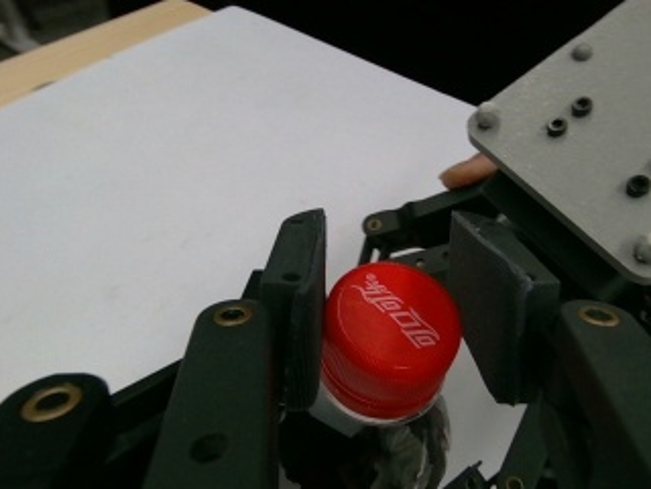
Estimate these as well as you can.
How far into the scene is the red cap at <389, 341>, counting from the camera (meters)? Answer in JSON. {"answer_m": 0.093}
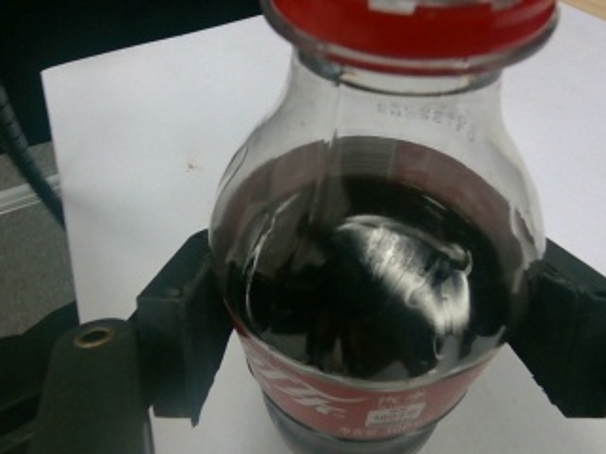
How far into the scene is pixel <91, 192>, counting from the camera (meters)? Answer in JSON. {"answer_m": 0.280}
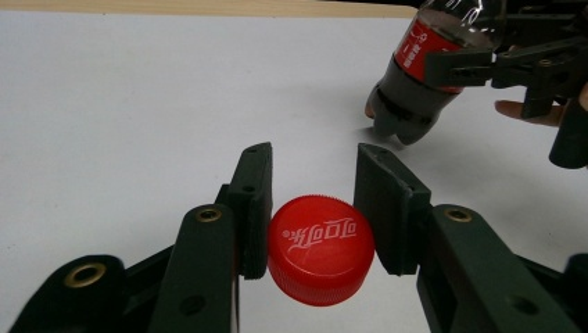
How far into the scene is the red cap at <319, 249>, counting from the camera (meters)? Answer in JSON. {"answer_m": 0.084}
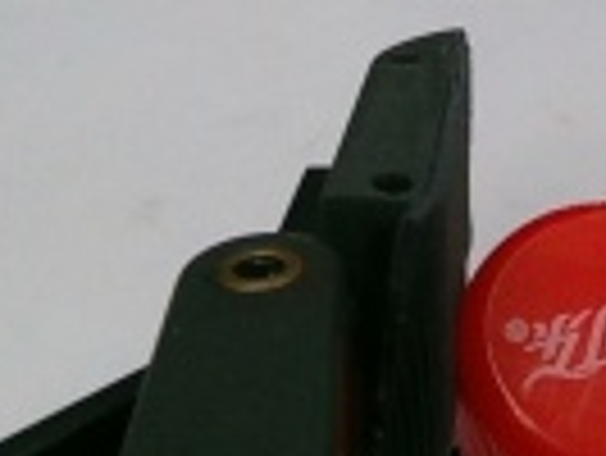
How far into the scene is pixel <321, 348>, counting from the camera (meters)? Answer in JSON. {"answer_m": 0.069}
